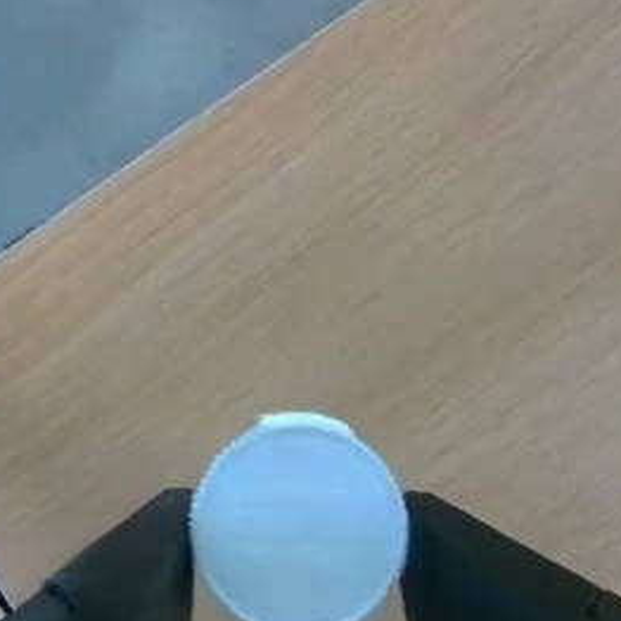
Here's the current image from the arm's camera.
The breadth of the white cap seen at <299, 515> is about 1.0 in.
